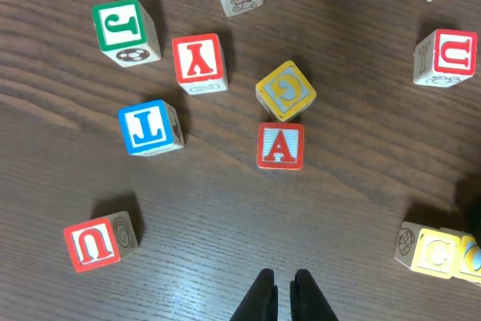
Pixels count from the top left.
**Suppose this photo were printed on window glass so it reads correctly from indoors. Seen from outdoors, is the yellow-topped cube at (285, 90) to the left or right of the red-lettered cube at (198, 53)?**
left

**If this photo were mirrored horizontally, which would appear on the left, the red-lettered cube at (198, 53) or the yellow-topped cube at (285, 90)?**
the yellow-topped cube

